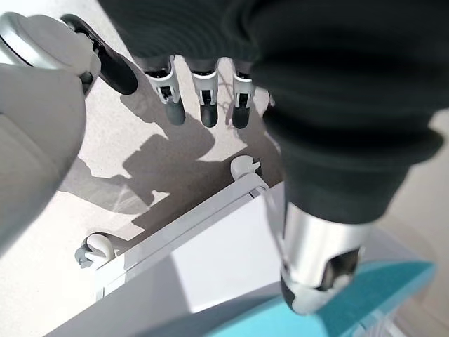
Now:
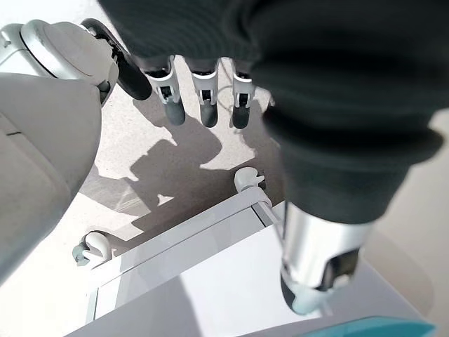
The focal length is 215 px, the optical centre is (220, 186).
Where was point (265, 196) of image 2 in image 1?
[262, 182]
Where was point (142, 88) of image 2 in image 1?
[127, 82]
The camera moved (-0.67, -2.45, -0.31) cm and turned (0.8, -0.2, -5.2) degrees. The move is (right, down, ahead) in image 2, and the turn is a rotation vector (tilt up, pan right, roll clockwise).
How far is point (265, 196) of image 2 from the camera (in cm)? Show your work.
Match in image 1: (262, 182)
Lens distortion: small
Without the rotation = (262, 182) rotated by (-0.8, 0.2, 5.2) degrees = (263, 189)
Parallax in y = 189 - 196 = -7 px, too small to triangulate
Depth: about 68.8 cm
